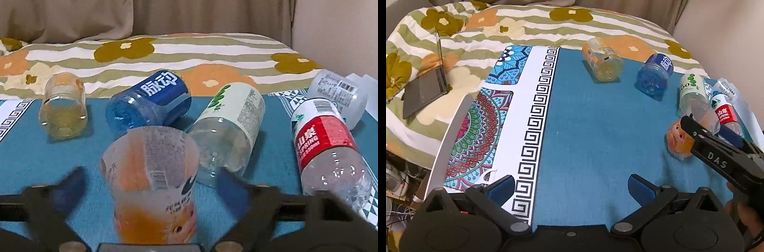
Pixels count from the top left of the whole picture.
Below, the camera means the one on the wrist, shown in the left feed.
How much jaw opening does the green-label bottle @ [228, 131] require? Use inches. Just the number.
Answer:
2.3
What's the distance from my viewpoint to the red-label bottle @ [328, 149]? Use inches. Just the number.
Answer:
7.1
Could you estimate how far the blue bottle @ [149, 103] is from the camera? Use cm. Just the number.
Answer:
27.0
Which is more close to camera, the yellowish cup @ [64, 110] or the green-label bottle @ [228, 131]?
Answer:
green-label bottle
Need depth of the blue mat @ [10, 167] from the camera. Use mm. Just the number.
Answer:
277
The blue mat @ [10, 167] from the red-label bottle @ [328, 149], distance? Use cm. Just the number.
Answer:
32.5
